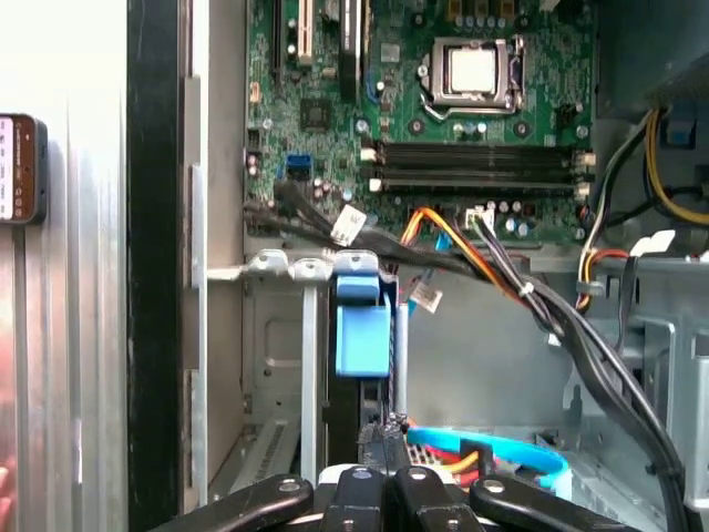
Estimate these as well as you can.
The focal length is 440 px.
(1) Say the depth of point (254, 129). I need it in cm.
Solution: ~30.3 cm.
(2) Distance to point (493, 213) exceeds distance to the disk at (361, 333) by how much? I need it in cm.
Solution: ~11.7 cm.
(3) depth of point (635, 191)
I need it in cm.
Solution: ~32.0 cm.
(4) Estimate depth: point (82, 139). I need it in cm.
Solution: ~32.2 cm.
